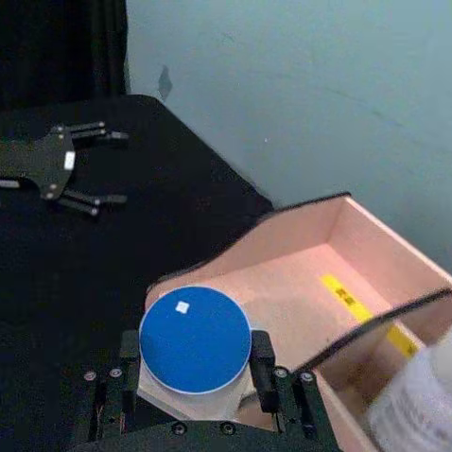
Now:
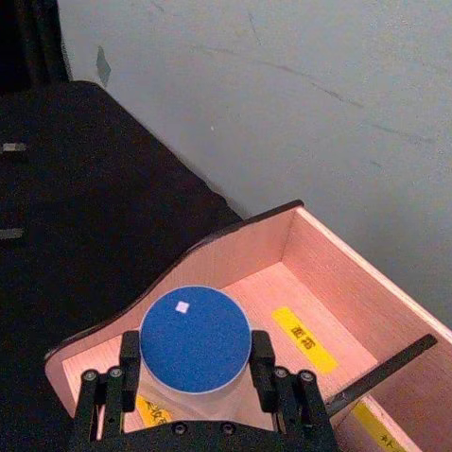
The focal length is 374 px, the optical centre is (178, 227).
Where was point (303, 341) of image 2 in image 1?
[345, 299]
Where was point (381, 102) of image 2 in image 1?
[417, 121]
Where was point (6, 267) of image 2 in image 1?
[85, 239]
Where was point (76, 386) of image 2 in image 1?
hidden
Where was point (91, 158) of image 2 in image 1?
[153, 160]
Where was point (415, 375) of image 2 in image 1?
[434, 325]
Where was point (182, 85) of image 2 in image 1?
[241, 103]
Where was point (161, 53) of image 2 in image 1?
[224, 75]
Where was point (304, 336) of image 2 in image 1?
[346, 295]
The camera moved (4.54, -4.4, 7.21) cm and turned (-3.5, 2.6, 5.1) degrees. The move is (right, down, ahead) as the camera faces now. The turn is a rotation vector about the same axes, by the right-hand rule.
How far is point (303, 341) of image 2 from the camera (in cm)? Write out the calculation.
In image 1: (345, 299)
Lens distortion: small
With the camera's turn undone = (345, 299) rotated by (3.5, -2.6, -5.1) degrees = (328, 261)
Shift in y = 261 - 341 = -80 px
Pixels from centre = 261 - 227 = 34 px
Depth = (focal length * move down - pixels from centre * move ahead) / shift = (374 * (-4.4) - 34 * 7.21) / (-80) = (-1645.6 - 245.14) / (-80) = -1890.74 / (-80) = 23.6 cm
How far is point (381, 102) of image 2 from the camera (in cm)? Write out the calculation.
In image 1: (417, 121)
Lens distortion: small
With the camera's turn undone = (417, 121) rotated by (3.5, -2.6, -5.1) degrees = (387, 79)
Shift in y = 79 - 102 = -23 px
Pixels from centre = 79 - 227 = -148 px
Depth = (focal length * move down - pixels from centre * move ahead) / shift = (374 * (-4.4) - (-148) * 7.21) / (-23) = (-1645.6 - (-1067.08)) / (-23) = -578.52 / (-23) = 25.2 cm
